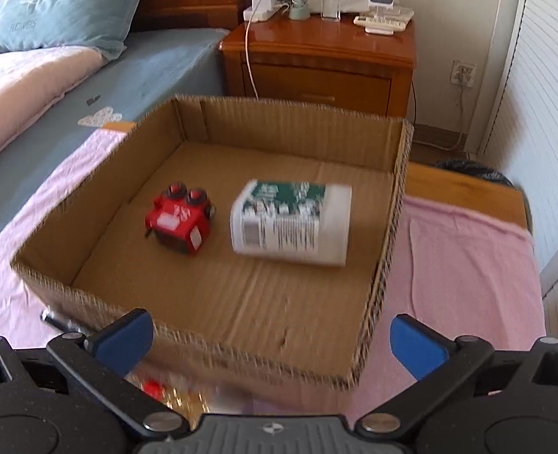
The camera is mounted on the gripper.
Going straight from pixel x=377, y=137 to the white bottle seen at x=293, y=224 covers 0.144 metres.
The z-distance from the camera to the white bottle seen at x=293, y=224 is 0.249 metres.
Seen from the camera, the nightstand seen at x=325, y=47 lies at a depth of 0.775 metres.
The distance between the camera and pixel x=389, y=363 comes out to 0.242 metres.
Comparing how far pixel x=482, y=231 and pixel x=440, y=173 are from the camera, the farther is pixel x=440, y=173.
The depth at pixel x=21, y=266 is 0.218 metres.
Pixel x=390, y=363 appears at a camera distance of 0.242 metres.
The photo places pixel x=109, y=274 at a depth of 0.289 metres.
